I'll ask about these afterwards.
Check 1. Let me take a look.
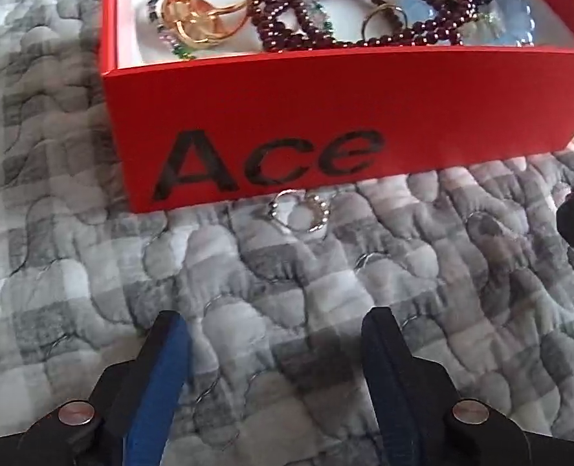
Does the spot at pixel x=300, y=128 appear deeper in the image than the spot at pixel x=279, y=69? yep
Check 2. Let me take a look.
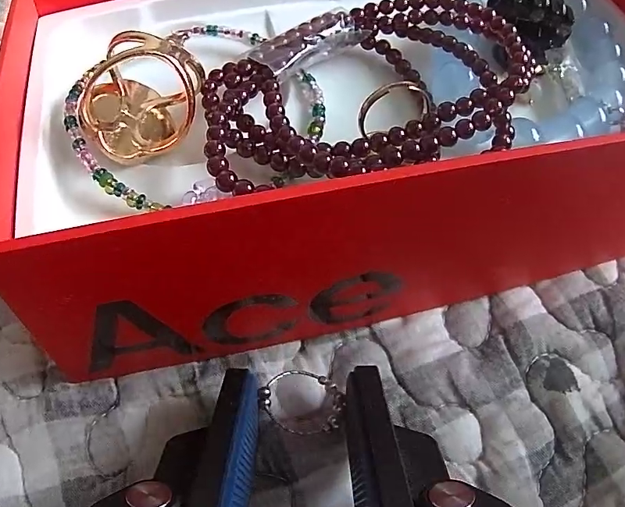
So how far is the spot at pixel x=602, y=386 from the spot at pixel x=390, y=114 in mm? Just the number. 88
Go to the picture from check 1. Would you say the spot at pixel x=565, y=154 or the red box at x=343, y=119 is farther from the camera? spot at pixel x=565, y=154
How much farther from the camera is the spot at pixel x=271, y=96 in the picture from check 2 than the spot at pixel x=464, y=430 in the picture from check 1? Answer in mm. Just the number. 45
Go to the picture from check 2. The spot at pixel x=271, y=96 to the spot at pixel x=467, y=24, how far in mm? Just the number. 52
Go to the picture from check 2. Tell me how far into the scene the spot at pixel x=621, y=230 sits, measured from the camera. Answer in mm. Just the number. 137
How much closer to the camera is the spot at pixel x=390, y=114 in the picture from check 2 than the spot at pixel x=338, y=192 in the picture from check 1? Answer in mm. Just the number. 26
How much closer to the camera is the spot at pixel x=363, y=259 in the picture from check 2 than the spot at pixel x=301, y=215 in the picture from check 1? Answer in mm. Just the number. 40
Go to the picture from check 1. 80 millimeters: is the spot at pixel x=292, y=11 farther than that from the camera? yep
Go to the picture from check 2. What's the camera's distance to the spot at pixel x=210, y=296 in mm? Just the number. 110
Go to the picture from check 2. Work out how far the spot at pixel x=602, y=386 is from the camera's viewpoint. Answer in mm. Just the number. 133
